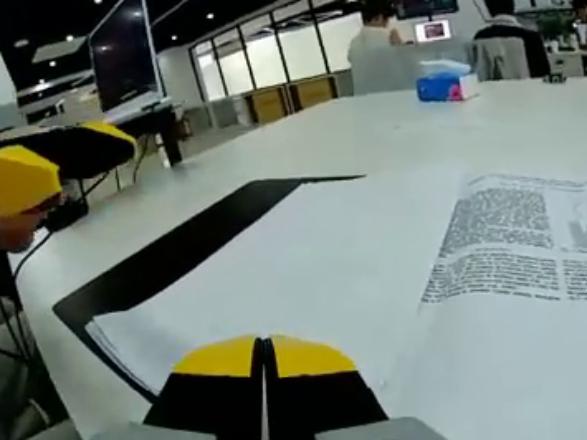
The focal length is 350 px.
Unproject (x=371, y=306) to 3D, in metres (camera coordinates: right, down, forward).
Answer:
(0.043, 0.048, 0.186)

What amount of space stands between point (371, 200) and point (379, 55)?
1.12 meters

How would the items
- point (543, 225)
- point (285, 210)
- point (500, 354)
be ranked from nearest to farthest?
point (500, 354) < point (543, 225) < point (285, 210)

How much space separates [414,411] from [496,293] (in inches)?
3.09

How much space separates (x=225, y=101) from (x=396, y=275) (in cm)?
581.8

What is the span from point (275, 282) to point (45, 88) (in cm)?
648.7

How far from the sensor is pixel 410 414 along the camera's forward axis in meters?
0.11

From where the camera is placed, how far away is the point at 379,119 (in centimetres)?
69.8

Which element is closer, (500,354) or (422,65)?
(500,354)

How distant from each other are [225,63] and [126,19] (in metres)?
5.37

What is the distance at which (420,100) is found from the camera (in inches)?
30.84

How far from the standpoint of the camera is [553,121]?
407mm

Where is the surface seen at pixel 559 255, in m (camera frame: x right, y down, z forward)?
(0.157, 0.025, 0.160)

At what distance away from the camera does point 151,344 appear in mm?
190

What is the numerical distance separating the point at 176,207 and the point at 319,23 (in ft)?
18.98

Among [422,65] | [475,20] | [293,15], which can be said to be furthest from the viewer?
[293,15]

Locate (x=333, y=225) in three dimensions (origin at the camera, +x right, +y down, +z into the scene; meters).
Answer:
(0.033, 0.005, 0.293)

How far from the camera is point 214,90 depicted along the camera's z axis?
552.8cm

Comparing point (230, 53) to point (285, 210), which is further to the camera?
point (230, 53)

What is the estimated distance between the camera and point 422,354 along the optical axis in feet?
0.46

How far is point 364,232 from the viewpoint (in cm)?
26.7

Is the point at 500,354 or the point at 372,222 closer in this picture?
the point at 500,354

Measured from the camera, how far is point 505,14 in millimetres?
1709
